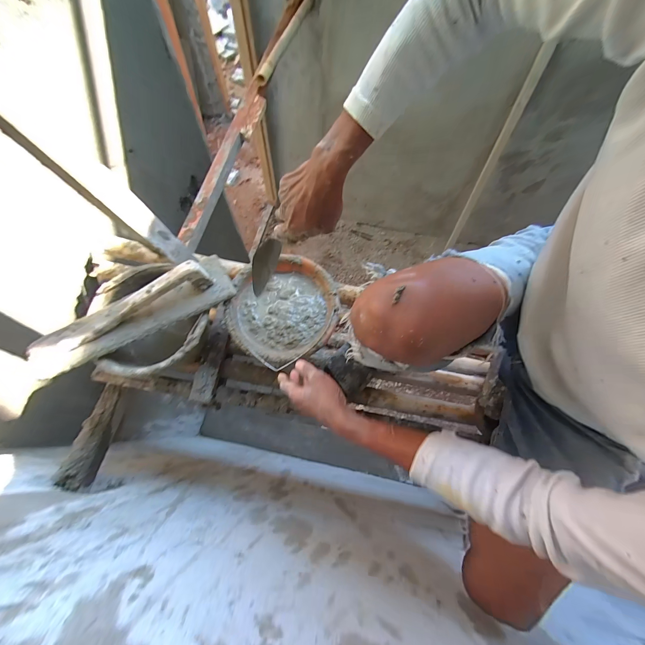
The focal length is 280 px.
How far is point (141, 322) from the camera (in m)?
0.523
